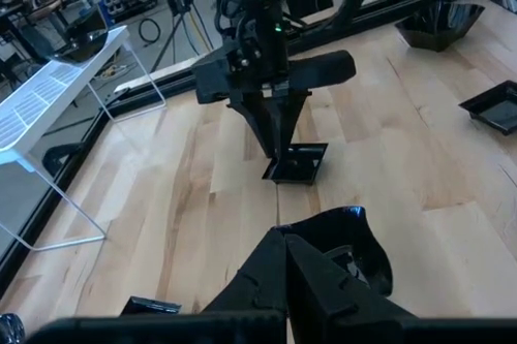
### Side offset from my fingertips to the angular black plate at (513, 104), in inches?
10.1in right

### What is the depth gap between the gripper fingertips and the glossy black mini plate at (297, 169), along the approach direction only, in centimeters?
27.0cm

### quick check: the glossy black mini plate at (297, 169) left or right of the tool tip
right

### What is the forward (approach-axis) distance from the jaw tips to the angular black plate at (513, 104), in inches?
10.3in

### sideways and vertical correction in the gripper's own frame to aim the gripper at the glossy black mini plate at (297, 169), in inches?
1.3in right, then 2.1in down

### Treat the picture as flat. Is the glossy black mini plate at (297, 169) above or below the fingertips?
above

